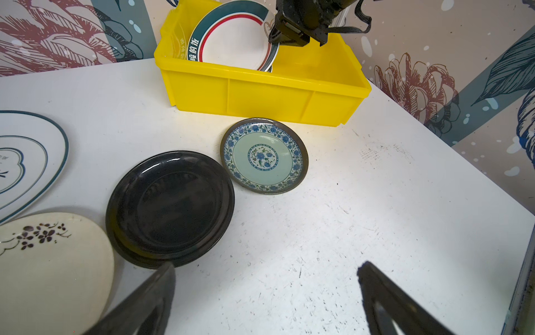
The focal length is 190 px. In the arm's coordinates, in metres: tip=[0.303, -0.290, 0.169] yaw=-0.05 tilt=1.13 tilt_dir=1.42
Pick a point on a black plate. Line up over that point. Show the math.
Black plate: at (170, 203)
Going straight down, the gripper lands at: (237, 298)
Offset right in the image ≈ -0.099 m
Offset up in the image ≈ 0.100 m
Image right, in the arm's axes = (cos(yaw), sin(yaw)) = (cos(-0.05), sin(-0.05)) = (0.999, -0.050)
Image up, in the arm's axes = (-sin(yaw), cos(yaw)) = (0.050, 0.999)
Move = offset right × image right + offset up × image up = -0.099 × (0.999, -0.050) + 0.100 × (0.050, 0.999) = (-0.094, 0.105) m
New position = tip + move = (0.303, -0.290) + (-0.094, 0.105) = (0.209, -0.185) m
Length of the move = √((-0.094)² + 0.105²) = 0.141 m
Lined up before the move (within 0.02 m)? 0.141 ≥ 0.02, so no
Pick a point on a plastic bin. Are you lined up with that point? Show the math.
Plastic bin: at (260, 95)
Going straight down, the gripper lands at: (237, 298)
Offset right in the image ≈ 0.013 m
Offset up in the image ≈ 0.267 m
Image right, in the arm's axes = (cos(yaw), sin(yaw)) = (cos(-0.05), sin(-0.05)) = (0.999, -0.050)
Image up, in the arm's axes = (-sin(yaw), cos(yaw)) = (0.050, 0.999)
Move = offset right × image right + offset up × image up = 0.013 × (0.999, -0.050) + 0.267 × (0.050, 0.999) = (0.026, 0.266) m
New position = tip + move = (0.303, -0.290) + (0.026, 0.266) = (0.329, -0.024) m
Length of the move = √(0.026² + 0.266²) = 0.267 m
Lined up (within 0.02 m)? 0.267 ≥ 0.02, so no
